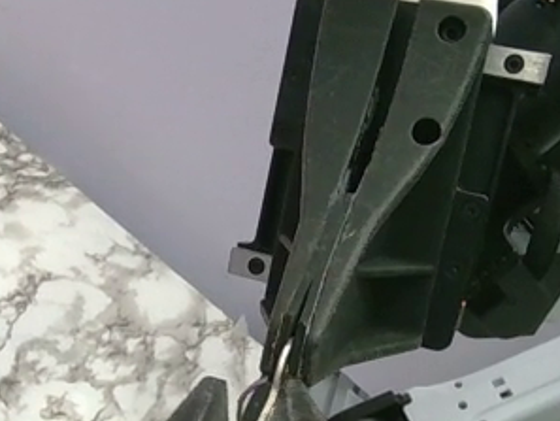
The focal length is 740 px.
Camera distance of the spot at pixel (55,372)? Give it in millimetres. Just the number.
529

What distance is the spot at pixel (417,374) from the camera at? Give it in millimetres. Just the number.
797

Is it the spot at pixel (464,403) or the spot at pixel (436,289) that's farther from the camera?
spot at pixel (464,403)

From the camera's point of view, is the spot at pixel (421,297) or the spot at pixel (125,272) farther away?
spot at pixel (125,272)

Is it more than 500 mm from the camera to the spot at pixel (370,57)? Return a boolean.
false

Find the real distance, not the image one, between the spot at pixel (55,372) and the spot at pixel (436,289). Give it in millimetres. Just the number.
382

